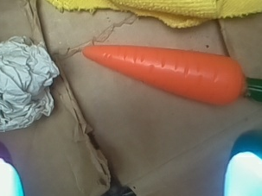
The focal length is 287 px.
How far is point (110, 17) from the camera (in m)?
0.191
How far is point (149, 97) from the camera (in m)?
0.188
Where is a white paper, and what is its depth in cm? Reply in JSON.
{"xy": [2, 81], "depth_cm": 14.8}
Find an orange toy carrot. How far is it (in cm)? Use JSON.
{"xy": [175, 72], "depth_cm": 17.2}
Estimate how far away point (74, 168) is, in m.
0.181
